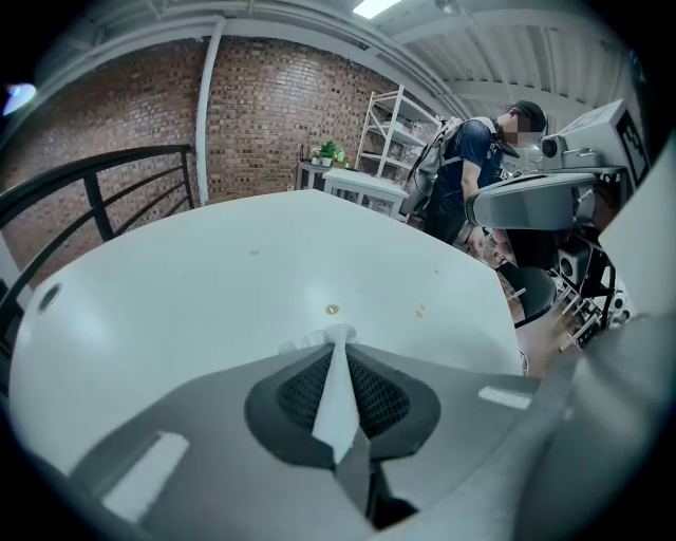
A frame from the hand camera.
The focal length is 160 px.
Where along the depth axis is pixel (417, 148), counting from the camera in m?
2.333 metres.
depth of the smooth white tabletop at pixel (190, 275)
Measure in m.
0.137 metres.
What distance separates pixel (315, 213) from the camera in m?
0.333 metres.
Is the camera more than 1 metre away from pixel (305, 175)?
Yes.
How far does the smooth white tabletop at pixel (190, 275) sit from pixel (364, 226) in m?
0.300 metres.
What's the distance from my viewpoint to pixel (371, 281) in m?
0.184 metres.
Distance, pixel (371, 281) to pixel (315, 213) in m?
0.218 metres.
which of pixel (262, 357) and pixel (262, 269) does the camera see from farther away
Pixel (262, 269).
